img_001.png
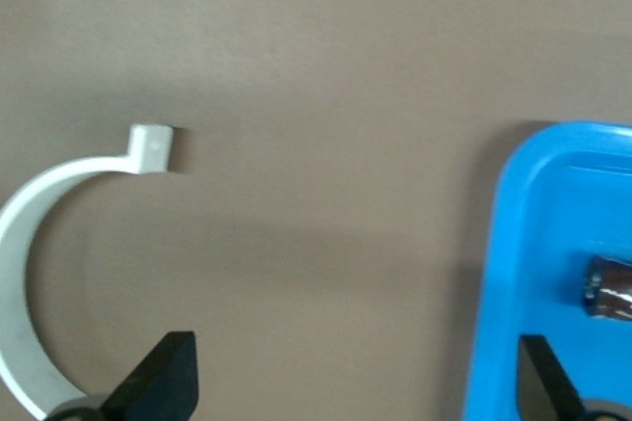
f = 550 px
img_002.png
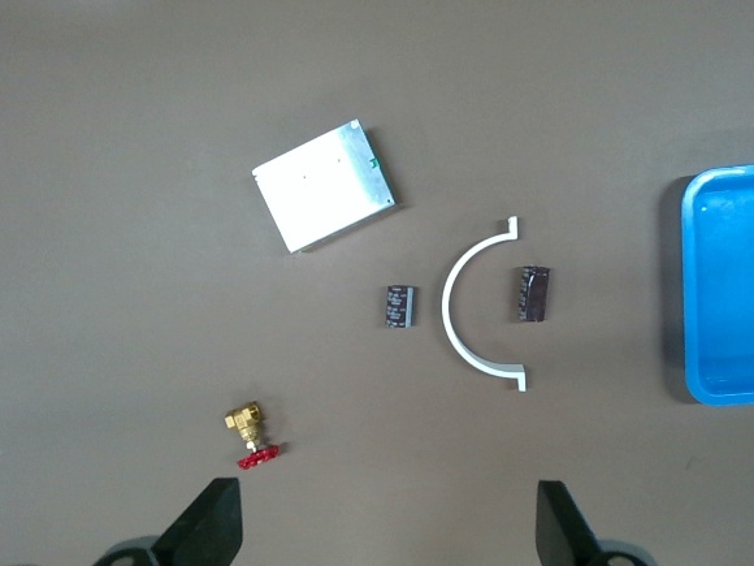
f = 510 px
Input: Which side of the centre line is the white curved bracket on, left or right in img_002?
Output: right
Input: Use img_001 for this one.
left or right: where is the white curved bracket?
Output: left
